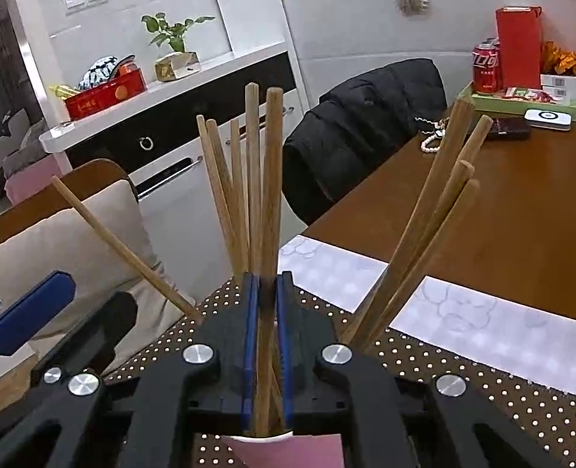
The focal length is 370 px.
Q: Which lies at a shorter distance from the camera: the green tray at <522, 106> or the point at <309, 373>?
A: The point at <309, 373>
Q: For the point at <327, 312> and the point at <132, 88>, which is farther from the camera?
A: The point at <132, 88>
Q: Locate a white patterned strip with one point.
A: <503, 318>
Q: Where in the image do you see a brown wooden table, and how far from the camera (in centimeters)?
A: <563, 210>, 36.8cm
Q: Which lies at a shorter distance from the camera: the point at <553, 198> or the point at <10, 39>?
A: The point at <553, 198>
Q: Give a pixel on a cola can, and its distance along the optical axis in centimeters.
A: <485, 64>, 69.3cm
